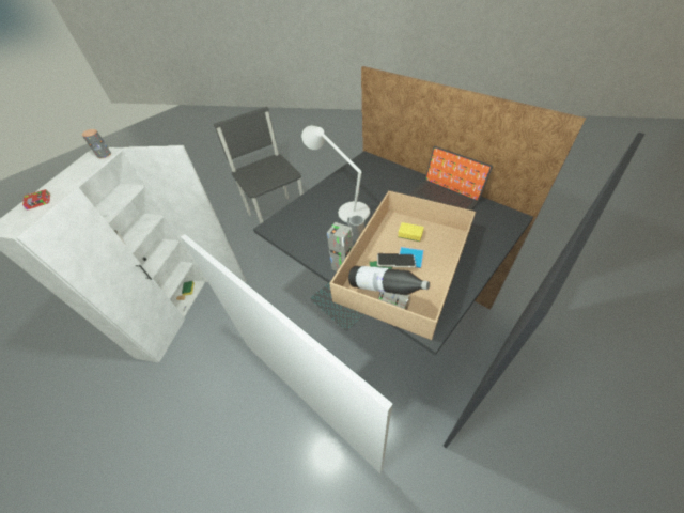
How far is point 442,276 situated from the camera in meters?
1.351

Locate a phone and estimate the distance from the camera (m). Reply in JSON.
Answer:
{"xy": [395, 260], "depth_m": 1.375}

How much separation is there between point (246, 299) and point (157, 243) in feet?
4.146

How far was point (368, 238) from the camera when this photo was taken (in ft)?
4.829

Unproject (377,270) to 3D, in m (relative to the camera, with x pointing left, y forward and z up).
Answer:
(-0.130, 1.191, -0.052)

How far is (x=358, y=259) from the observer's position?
143.2 cm

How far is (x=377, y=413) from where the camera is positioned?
94.0 cm

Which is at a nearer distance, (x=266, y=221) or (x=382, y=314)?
(x=382, y=314)

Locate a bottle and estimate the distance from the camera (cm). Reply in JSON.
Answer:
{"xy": [386, 280], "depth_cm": 114.7}

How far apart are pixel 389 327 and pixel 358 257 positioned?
2.818 ft

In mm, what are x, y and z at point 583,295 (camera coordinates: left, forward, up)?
(-1598, 2173, -259)

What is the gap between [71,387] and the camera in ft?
6.525

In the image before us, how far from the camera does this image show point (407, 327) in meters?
1.186

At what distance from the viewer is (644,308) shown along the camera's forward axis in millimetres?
2081

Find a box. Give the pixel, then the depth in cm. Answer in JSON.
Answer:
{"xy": [339, 244], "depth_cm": 126.4}

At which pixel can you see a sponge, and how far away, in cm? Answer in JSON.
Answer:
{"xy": [410, 232], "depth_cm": 148.1}

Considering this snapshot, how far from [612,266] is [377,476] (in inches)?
83.77

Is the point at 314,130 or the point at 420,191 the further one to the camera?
the point at 420,191

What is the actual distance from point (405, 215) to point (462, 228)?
0.272 meters

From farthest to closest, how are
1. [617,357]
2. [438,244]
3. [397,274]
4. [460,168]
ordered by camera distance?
[617,357]
[460,168]
[438,244]
[397,274]

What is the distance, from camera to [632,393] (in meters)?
1.753
